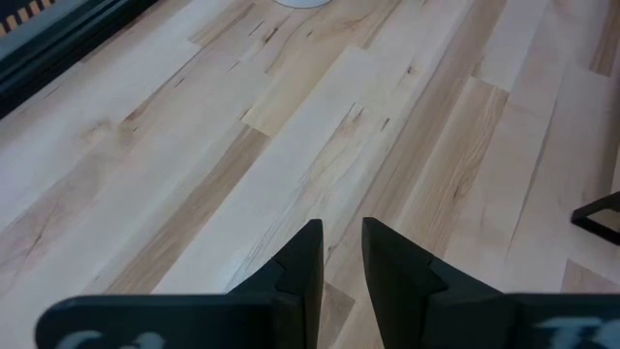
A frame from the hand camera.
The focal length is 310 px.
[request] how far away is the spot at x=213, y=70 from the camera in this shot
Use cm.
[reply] roughly 32.7 centimeters
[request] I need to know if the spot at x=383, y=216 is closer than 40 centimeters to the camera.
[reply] yes
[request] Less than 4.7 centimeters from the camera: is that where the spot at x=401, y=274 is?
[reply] no
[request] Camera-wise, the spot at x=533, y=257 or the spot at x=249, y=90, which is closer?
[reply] the spot at x=533, y=257
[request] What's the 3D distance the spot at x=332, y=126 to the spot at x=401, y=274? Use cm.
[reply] roughly 24.1 centimeters
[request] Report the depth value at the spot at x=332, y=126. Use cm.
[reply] roughly 30.0 centimeters
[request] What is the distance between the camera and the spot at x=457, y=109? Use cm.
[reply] roughly 31.4 centimeters
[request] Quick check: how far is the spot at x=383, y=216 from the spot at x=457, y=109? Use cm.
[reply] roughly 14.4 centimeters
